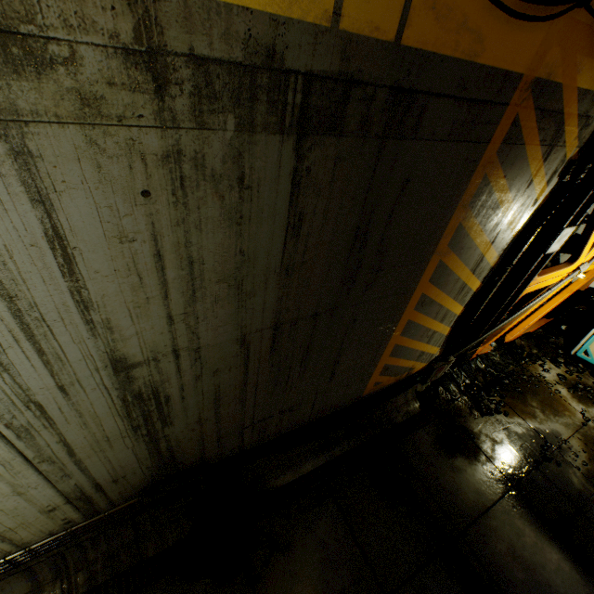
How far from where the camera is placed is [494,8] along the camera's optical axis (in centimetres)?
182

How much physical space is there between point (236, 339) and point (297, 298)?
645 mm

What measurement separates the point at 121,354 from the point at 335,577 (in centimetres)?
419

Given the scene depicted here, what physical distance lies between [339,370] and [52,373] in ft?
9.92

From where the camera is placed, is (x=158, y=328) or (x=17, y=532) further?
(x=17, y=532)

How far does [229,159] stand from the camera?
1633 millimetres

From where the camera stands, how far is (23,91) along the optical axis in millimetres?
1127

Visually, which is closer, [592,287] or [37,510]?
[37,510]

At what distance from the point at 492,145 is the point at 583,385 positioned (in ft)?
26.0

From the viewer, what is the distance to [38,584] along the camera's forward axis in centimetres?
344

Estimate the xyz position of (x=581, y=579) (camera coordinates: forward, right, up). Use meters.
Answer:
(4.31, 4.13, -4.10)

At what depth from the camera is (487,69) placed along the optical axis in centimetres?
207

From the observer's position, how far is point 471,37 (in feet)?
6.11

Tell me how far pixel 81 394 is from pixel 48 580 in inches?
126

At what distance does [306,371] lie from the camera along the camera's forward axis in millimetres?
3576

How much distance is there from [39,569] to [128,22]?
17.4ft

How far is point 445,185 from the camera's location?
2.64 meters

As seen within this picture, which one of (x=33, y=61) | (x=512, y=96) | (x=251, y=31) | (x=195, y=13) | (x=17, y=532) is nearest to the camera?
(x=33, y=61)

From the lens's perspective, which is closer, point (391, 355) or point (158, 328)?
point (158, 328)

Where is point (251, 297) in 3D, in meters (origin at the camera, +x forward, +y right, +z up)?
(2.37, -0.36, 0.00)

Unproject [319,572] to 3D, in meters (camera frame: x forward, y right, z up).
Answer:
(3.97, 0.30, -3.68)

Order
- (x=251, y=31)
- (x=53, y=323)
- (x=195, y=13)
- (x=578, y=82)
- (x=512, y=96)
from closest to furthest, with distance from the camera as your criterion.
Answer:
(x=195, y=13) → (x=251, y=31) → (x=53, y=323) → (x=512, y=96) → (x=578, y=82)

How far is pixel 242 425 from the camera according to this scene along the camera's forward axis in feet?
12.0
